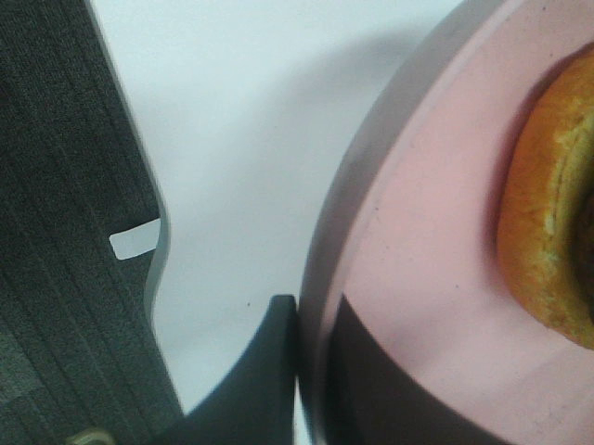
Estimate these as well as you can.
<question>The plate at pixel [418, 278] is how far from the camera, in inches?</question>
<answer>5.3</answer>
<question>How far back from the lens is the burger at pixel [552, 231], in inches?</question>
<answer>5.0</answer>
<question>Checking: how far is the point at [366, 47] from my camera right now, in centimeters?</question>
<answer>23.7</answer>
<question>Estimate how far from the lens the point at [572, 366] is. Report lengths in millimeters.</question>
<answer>167</answer>
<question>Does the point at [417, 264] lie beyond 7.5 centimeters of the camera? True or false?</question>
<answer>True</answer>
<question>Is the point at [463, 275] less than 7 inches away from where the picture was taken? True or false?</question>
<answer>True</answer>
